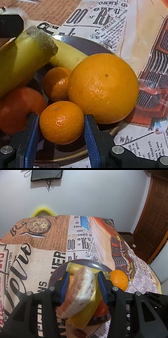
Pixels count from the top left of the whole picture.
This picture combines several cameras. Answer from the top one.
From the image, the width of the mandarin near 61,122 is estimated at 0.031 m.
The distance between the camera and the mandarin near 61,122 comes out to 0.103 m.
